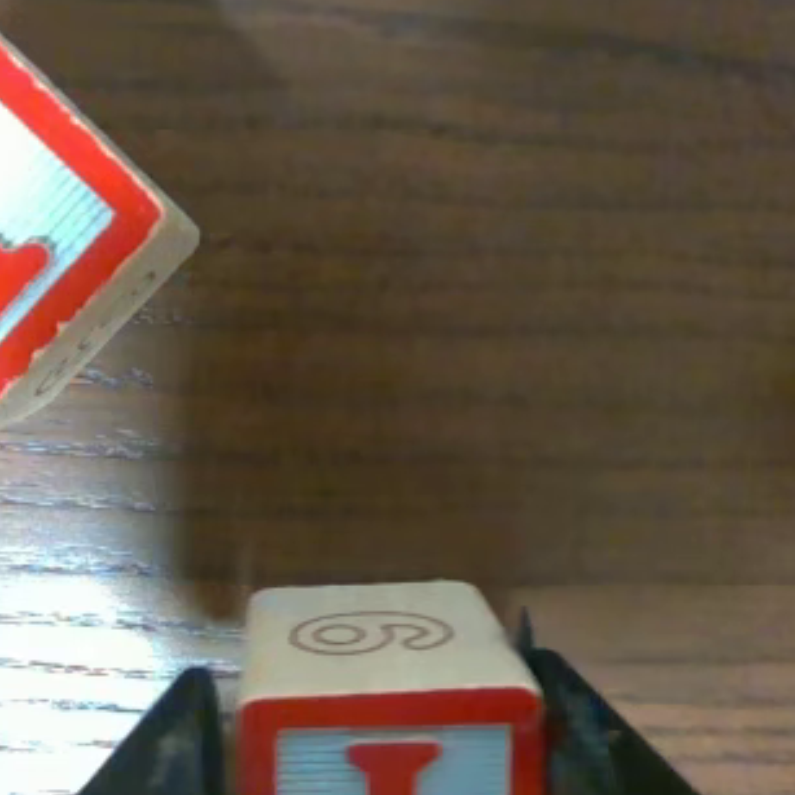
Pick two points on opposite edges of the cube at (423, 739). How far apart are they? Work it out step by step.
True size ≈ 2.9 cm
Edge pixels: (239, 739), (542, 739)
Size in pixels = 542 − 239 = 303 px
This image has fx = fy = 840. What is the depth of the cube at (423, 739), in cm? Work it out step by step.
Depth = focal length × true size / size in pixels = 840 × 2.9 / 303 = 8.0 cm
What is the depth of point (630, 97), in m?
0.104
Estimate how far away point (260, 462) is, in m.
0.107
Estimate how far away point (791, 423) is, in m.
0.112
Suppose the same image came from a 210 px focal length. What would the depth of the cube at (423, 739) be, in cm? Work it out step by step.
Depth = focal length × true size / size in pixels = 210 × 2.9 / 303 = 2.0 cm
